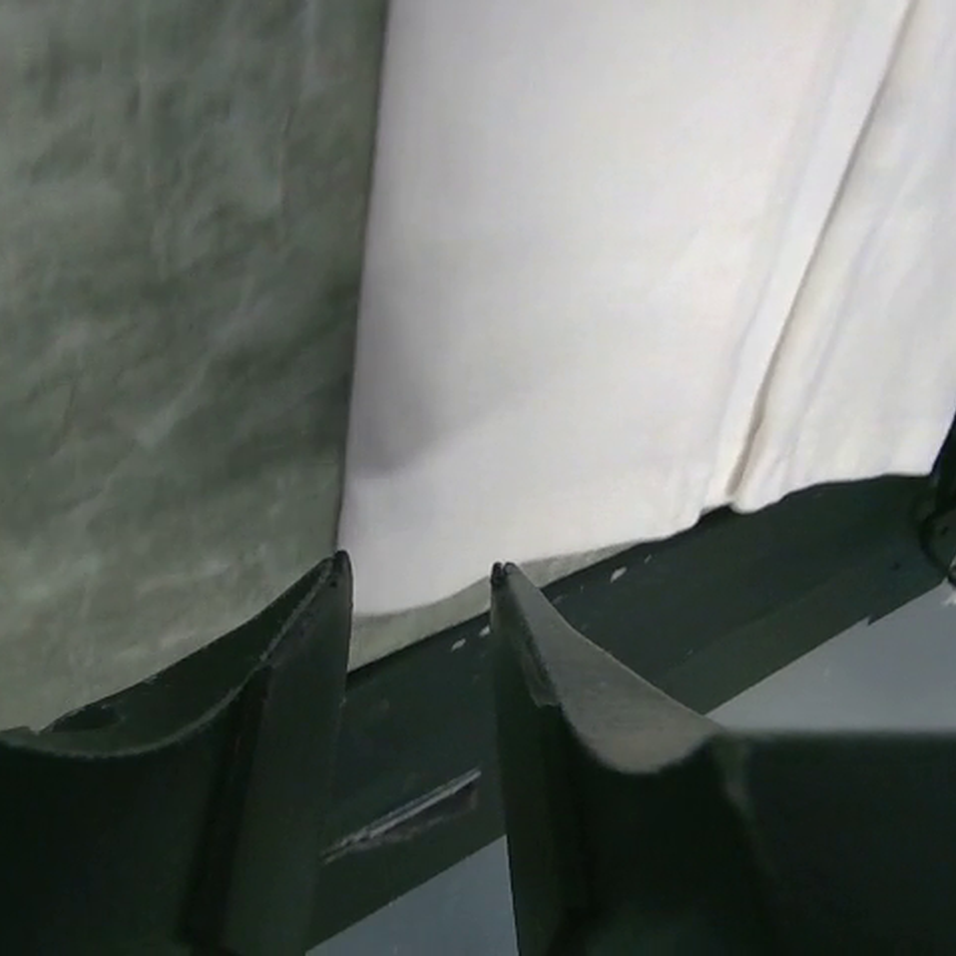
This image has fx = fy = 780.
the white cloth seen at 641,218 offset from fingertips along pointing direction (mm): 95
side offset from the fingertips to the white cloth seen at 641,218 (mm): 53 right
